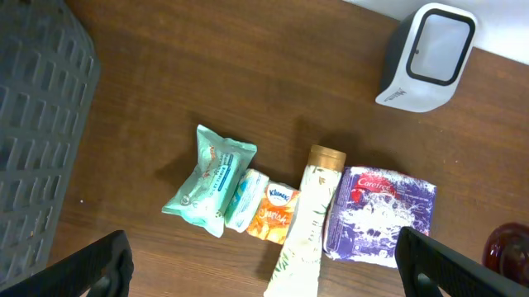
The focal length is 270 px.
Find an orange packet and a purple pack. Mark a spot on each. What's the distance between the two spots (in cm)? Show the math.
Orange packet: pixel (273, 218), depth ≈ 34.7 cm
Purple pack: pixel (384, 200), depth ≈ 33.5 cm
Gap in the image plane ≈ 14.2 cm
Depth gap = 34.7 − 33.5 = 1.2 cm
Distance = √(gap in the image plane² + depth gap²) = √(14.2² + 1.2²) = 14.3 cm
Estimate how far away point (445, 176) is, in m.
0.417
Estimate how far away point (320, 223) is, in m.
0.343
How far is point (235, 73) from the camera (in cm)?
38.2
